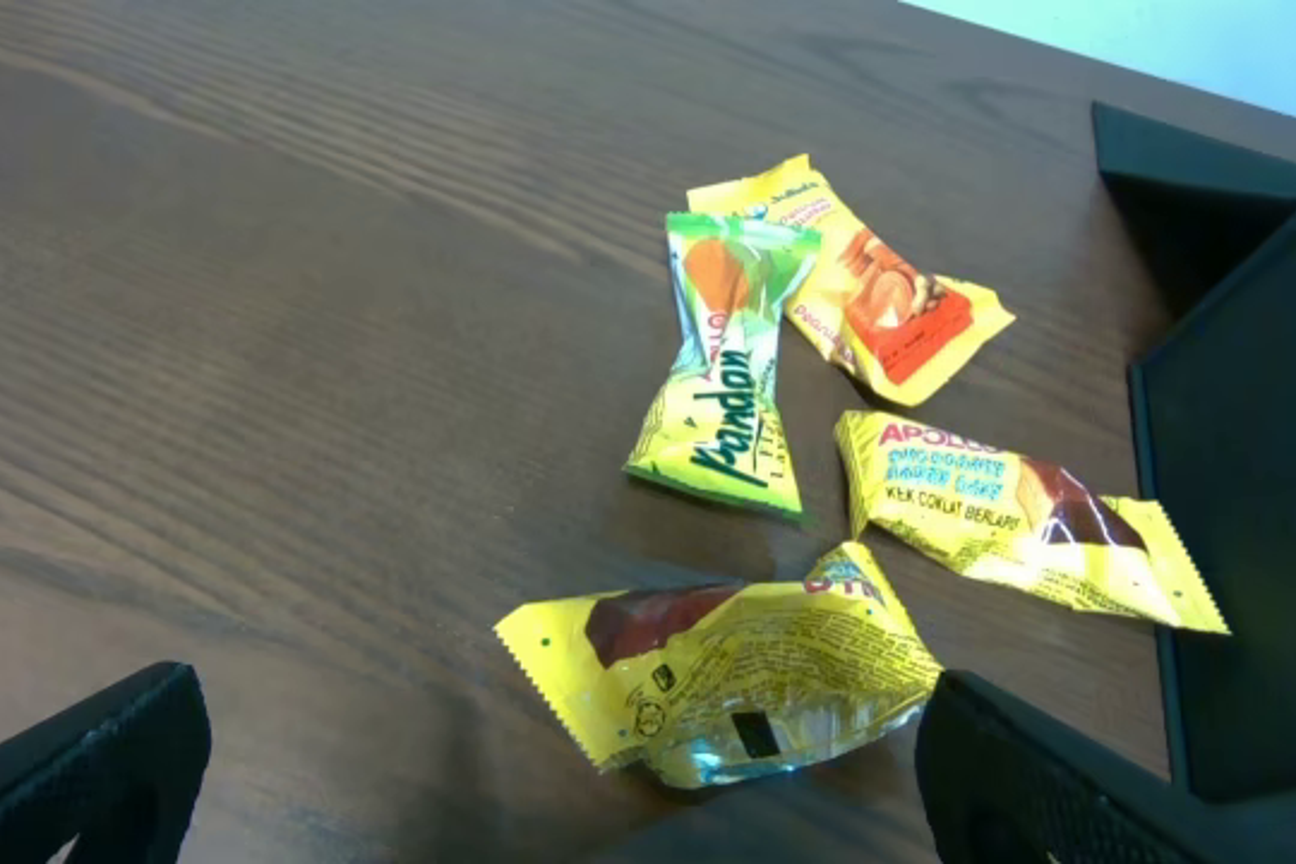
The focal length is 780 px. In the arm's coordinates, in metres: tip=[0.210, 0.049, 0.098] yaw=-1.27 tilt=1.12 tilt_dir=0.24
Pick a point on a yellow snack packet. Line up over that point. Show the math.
Yellow snack packet: pixel (726, 682)
Where the gripper would land: (487, 862)
Offset right in the image ≈ 0.051 m
Offset up in the image ≈ 0.033 m
Image right, in the arm's axes = (cos(yaw), sin(yaw)) = (cos(-1.27), sin(-1.27)) = (0.296, -0.955)
Image up, in the arm's axes = (-sin(yaw), cos(yaw)) = (0.955, 0.296)
Move = offset right × image right + offset up × image up = 0.051 × (0.296, -0.955) + 0.033 × (0.955, 0.296) = (0.047, -0.039) m
New position = tip + move = (0.210, 0.049) + (0.047, -0.039) = (0.257, 0.010) m
Length of the move = √(0.047² + (-0.039)²) = 0.061 m
Lined up before moving (within 0.02 m)? 0.061 ≥ 0.02, so no
